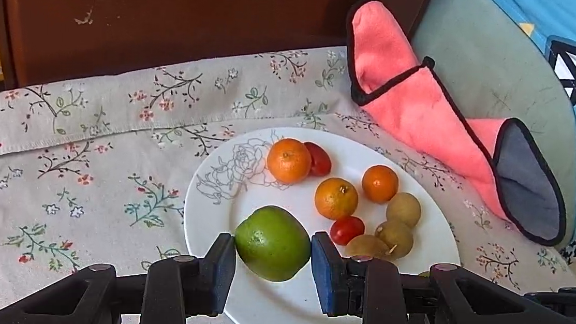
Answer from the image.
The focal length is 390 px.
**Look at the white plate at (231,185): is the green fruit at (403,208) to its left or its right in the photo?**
right

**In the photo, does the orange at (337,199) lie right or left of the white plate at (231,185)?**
right

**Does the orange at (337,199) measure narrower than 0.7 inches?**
nope

